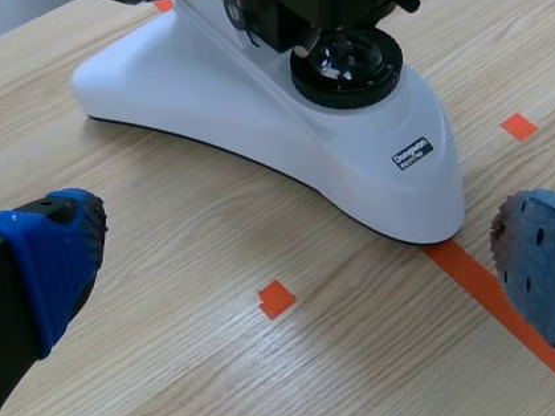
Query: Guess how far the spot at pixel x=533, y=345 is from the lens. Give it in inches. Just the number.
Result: 11.2
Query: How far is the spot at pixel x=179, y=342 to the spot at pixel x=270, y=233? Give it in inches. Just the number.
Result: 3.5
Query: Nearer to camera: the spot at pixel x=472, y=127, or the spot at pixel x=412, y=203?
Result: spot at pixel x=412, y=203
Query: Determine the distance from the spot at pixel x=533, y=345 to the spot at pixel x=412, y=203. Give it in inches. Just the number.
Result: 3.9
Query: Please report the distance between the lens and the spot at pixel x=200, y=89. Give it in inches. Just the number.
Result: 13.5
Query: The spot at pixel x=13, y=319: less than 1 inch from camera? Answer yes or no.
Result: No.
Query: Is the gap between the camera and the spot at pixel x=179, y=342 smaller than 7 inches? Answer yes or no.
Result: No.
